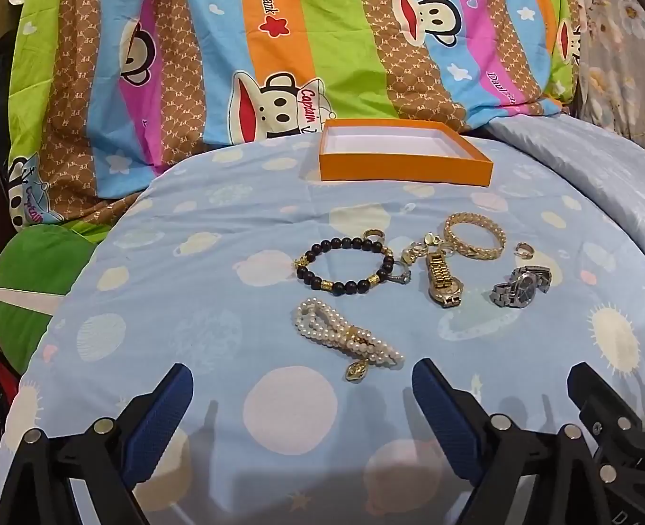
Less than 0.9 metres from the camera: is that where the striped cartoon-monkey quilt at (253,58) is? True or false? true
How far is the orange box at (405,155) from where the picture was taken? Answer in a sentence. The depth is 0.297 metres.
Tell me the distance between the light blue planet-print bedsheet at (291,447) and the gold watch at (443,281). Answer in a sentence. That's roughly 0.134 metres.
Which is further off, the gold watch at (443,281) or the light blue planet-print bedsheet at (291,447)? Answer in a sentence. That would be the gold watch.
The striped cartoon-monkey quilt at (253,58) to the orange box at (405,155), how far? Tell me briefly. 0.422 metres
